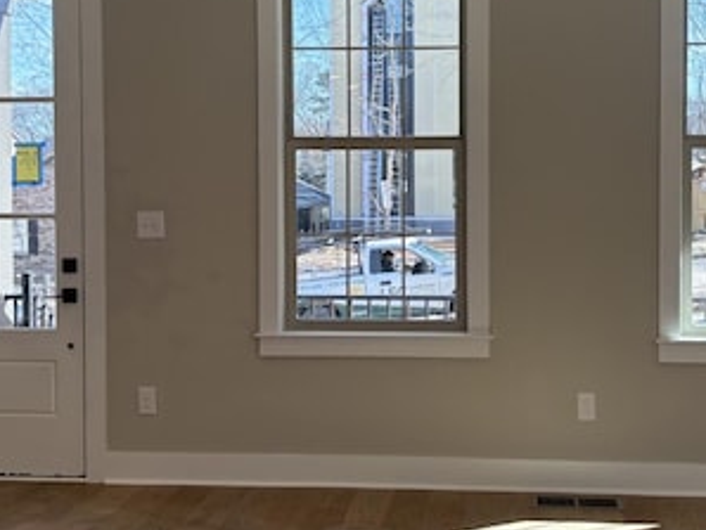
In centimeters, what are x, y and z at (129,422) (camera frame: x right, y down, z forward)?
(-99, 70, 444)

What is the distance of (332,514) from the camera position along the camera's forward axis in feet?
13.0

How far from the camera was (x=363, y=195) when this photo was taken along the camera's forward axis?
427 centimetres

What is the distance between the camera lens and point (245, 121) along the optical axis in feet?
13.9

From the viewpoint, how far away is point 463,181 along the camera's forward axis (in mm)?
4137

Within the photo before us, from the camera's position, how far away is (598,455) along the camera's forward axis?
412cm

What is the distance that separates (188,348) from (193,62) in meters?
1.27

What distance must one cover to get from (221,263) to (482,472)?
57.6 inches

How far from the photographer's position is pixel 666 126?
12.9 feet

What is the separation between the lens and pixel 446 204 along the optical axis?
4.19m

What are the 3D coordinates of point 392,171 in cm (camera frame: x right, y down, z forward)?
(18, -42, 423)

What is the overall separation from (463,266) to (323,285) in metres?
0.64

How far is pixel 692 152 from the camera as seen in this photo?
4000mm

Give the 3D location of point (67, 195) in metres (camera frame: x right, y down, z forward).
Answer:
(-1.26, -0.32, 4.36)

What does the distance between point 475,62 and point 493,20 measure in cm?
20

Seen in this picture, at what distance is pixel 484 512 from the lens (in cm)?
395

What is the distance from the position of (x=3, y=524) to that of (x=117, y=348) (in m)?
0.83

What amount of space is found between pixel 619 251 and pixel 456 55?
3.65 ft
